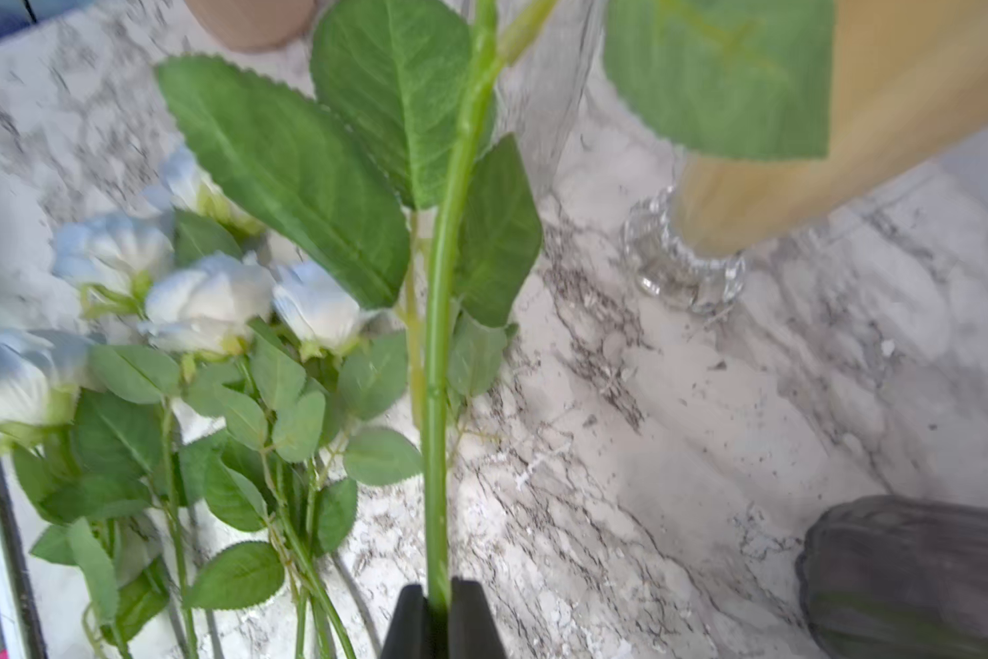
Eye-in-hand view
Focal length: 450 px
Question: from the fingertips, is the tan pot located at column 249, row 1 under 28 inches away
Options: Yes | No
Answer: Yes

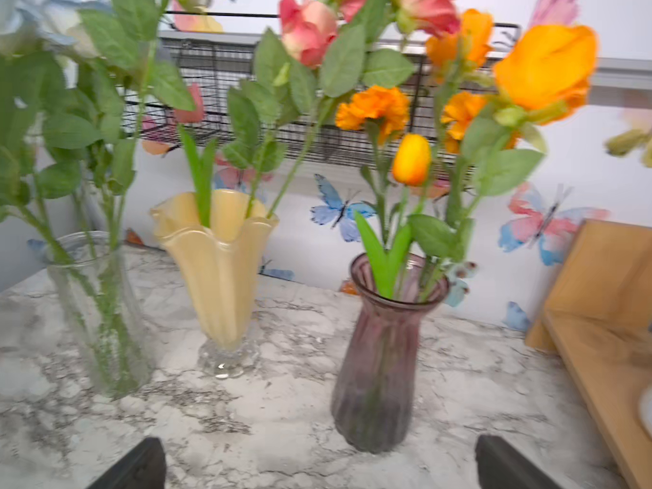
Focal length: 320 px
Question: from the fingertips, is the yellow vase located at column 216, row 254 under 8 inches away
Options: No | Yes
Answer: No

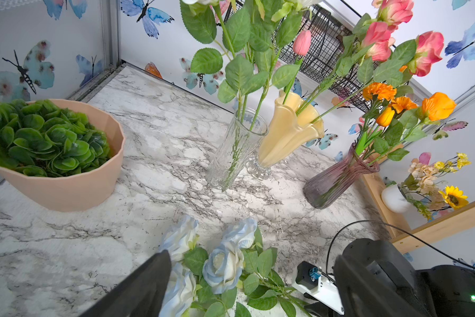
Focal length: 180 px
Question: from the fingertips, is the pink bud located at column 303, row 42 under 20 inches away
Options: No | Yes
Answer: Yes

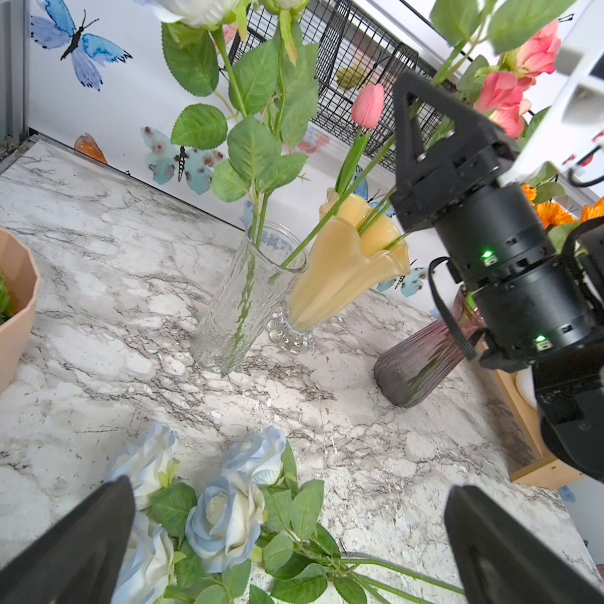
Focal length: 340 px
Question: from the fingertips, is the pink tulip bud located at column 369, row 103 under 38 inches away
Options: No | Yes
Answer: Yes

